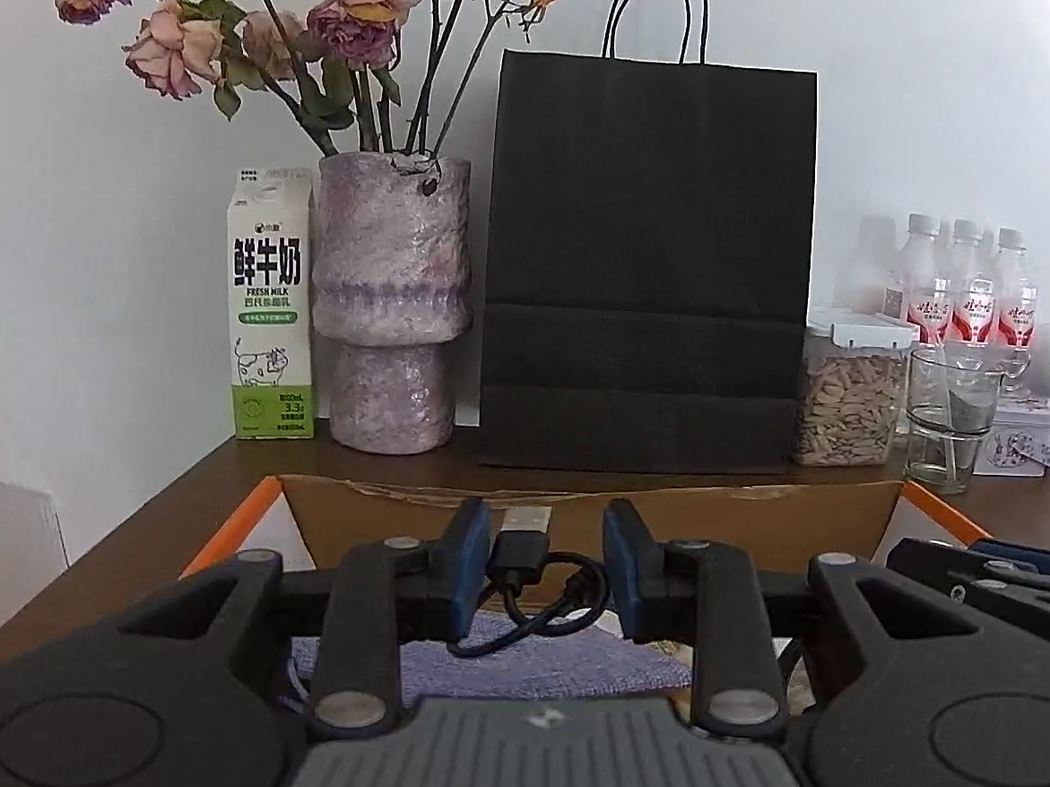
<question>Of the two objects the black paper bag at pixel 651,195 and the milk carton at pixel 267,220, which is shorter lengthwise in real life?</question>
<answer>milk carton</answer>
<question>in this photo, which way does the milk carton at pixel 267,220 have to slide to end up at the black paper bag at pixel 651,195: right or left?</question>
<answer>right</answer>
